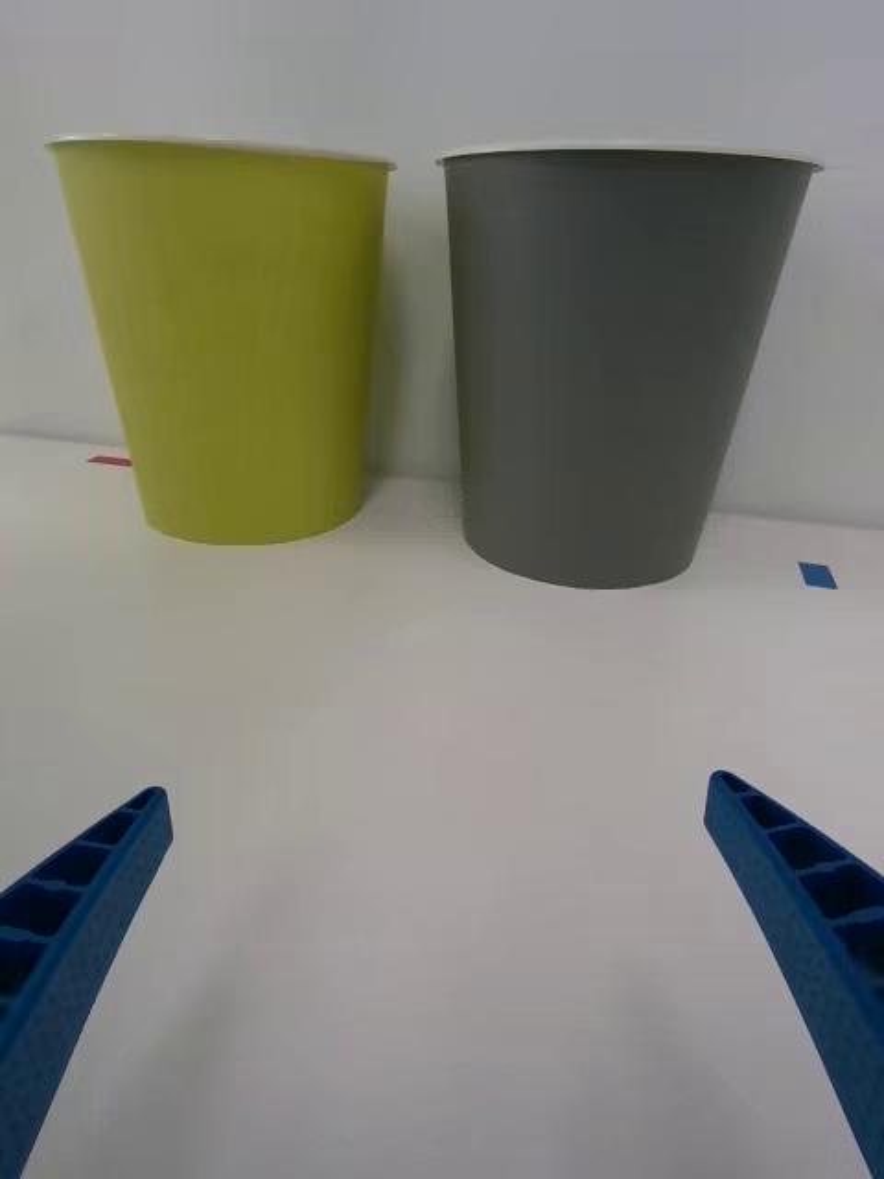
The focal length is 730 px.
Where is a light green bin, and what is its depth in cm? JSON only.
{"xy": [238, 341], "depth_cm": 41.0}
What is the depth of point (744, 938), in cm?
22.1
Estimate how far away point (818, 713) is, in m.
0.328
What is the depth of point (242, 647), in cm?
36.3
